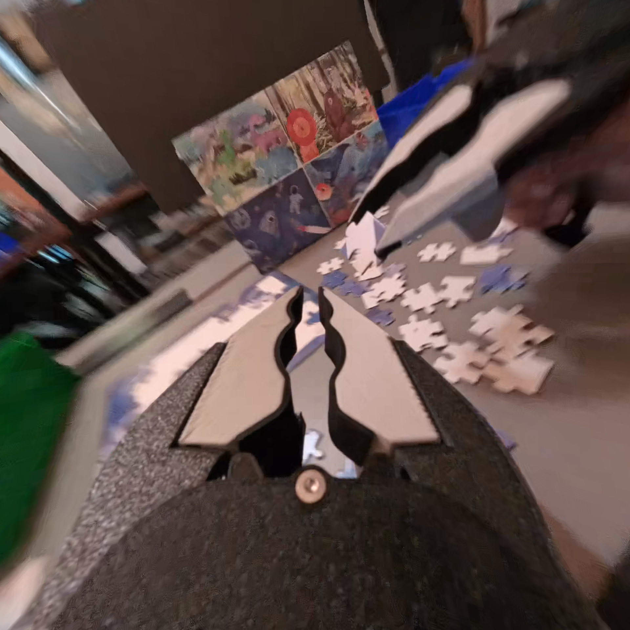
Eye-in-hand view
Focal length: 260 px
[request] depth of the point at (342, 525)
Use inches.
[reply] 1.8in
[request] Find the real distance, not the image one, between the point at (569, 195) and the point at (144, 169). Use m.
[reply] 0.496m
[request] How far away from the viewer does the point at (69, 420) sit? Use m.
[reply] 0.366m
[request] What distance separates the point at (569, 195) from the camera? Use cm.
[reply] 16.7cm
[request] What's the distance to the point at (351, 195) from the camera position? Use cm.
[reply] 45.4cm
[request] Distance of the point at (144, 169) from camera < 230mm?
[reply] no
